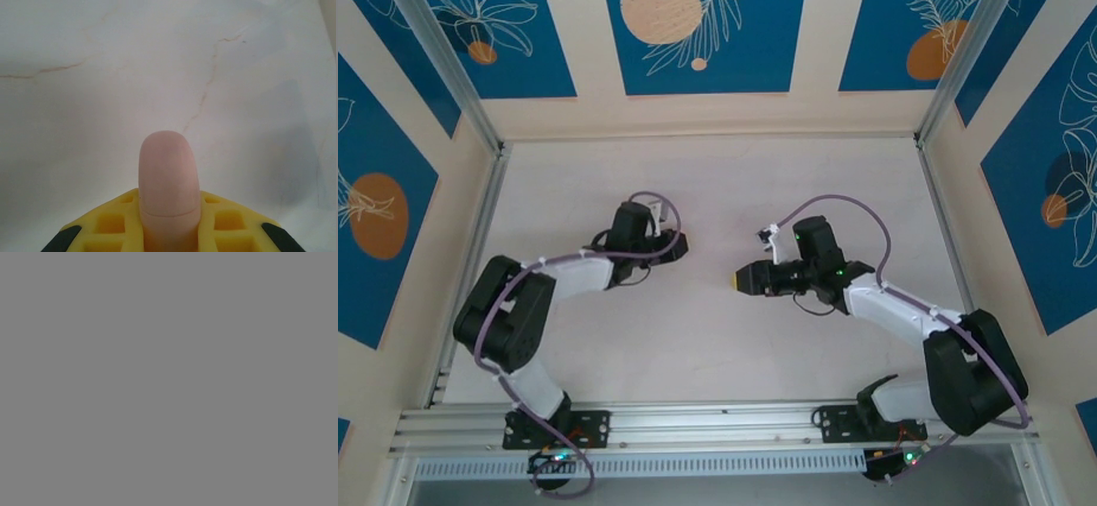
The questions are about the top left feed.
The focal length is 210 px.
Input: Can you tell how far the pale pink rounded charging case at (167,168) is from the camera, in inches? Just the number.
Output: 2.7
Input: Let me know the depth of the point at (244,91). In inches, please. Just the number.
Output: 10.2
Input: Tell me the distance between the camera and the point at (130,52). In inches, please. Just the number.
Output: 6.8
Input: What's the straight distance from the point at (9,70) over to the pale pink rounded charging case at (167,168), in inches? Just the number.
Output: 4.6
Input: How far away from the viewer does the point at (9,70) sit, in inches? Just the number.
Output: 4.8
